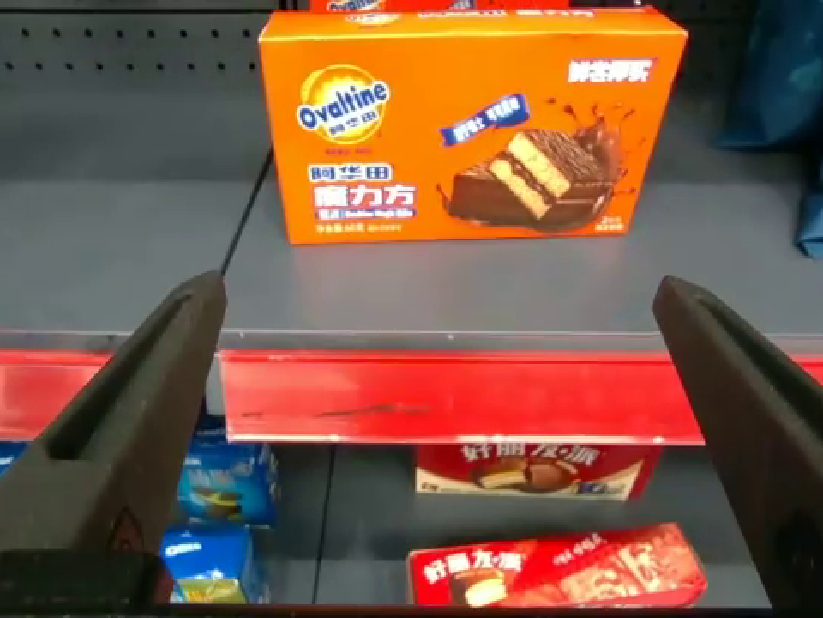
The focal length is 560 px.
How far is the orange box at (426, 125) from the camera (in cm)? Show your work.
Physical size ≈ 21.2 cm
Edges: (271, 128), (658, 122)
Size in the image = √((658 - 271)² + (128 - 122)²) = 387 px
Distance = focal length × physical size / size in the image = 560 × 21.2 / 387 = 30.7 cm
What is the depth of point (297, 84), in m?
0.284
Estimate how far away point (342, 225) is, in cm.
32.7
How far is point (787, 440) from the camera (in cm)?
8.0
